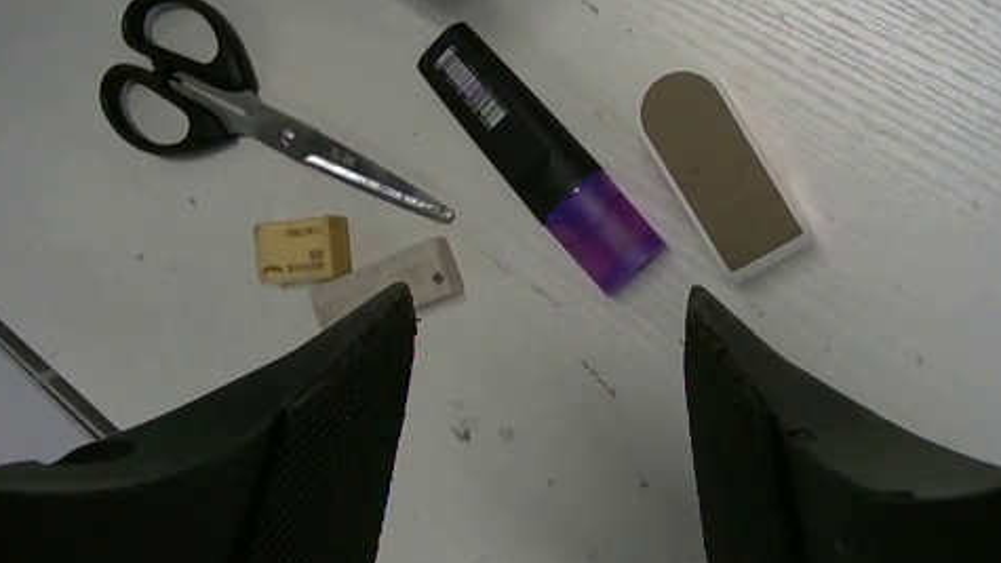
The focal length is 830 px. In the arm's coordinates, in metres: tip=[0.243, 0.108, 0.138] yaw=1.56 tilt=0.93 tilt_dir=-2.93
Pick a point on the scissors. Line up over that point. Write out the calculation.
Scissors: pixel (213, 93)
Going straight down, the gripper lands at: (675, 267)
Offset right in the picture ≈ -0.179 m
Offset up in the picture ≈ 0.063 m
Picture right, in the arm's axes = (cos(yaw), sin(yaw)) = (cos(1.56), sin(1.56)) = (0.011, 1.000)
Picture up, in the arm's axes = (-sin(yaw), cos(yaw)) = (-1.000, 0.011)
Move = offset right · picture right + offset up · picture up = -0.179 · (0.011, 1.000) + 0.063 · (-1.000, 0.011) = (-0.065, -0.178) m
Goal = tip + move = (0.243, 0.108) + (-0.065, -0.178) = (0.178, -0.070) m
Distance to move = √((-0.065)² + (-0.178)²) = 0.189 m
Lined up before moving (within 0.02 m)? 0.189 ≥ 0.02, so no
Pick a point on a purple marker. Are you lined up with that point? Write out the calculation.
Purple marker: pixel (565, 188)
Going straight down, the gripper lands at: (675, 267)
Offset right in the picture ≈ -0.032 m
Offset up in the picture ≈ 0.025 m
Picture right, in the arm's axes = (cos(yaw), sin(yaw)) = (cos(1.56), sin(1.56)) = (0.011, 1.000)
Picture up, in the arm's axes = (-sin(yaw), cos(yaw)) = (-1.000, 0.011)
Move = offset right · picture right + offset up · picture up = -0.032 · (0.011, 1.000) + 0.025 · (-1.000, 0.011) = (-0.025, -0.032) m
Goal = tip + move = (0.243, 0.108) + (-0.025, -0.032) = (0.218, 0.076) m
Distance to move = √((-0.025)² + (-0.032)²) = 0.041 m
Lined up (within 0.02 m)? 0.041 ≥ 0.02, so no
